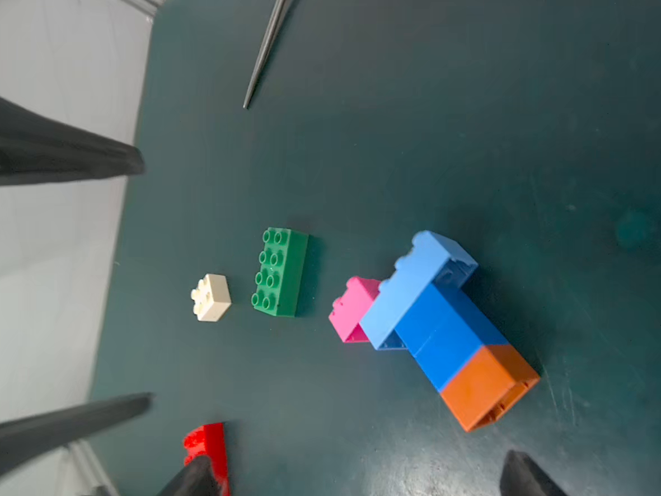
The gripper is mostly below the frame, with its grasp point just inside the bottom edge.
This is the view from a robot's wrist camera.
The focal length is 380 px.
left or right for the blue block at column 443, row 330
right

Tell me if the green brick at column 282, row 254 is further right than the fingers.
no

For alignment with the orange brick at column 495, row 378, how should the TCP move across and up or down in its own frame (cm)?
6.0 cm right / 2.3 cm down

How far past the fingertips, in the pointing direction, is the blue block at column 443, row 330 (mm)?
approx. 83 mm

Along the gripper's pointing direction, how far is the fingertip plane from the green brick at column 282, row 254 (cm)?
approx. 20.3 cm

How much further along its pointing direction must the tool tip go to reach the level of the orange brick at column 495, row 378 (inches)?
approx. 2.3 in

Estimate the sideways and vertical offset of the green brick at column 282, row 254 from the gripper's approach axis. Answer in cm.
5.4 cm left / 3.7 cm down

